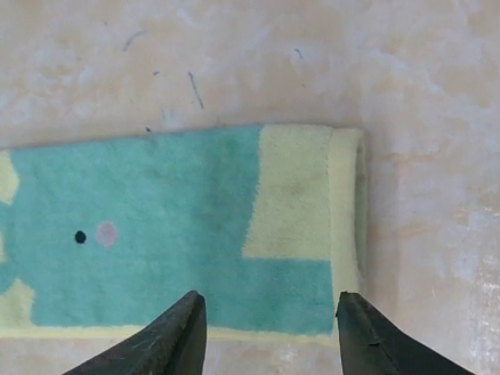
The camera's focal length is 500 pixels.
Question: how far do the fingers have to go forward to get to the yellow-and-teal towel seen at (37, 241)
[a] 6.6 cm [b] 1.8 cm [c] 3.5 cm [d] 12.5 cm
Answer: [d]

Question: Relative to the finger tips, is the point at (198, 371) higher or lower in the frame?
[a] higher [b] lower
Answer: [b]

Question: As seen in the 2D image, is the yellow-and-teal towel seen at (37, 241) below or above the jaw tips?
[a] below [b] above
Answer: [b]

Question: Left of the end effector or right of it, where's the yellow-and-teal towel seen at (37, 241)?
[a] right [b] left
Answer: [b]

